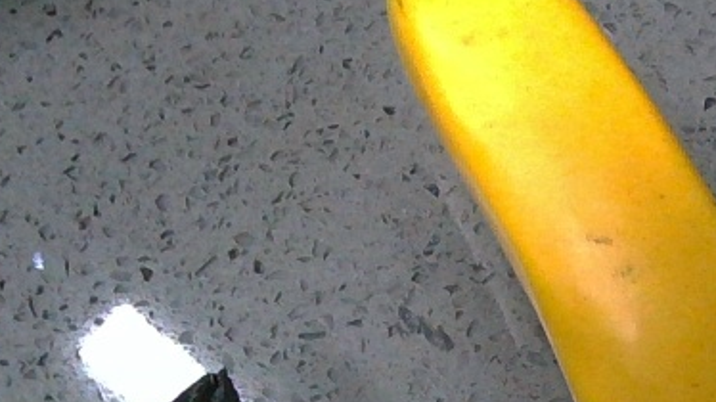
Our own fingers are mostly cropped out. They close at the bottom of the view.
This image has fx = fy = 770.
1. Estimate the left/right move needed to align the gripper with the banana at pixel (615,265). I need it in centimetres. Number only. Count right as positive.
+1.3
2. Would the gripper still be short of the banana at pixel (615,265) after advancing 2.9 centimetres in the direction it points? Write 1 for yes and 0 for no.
0
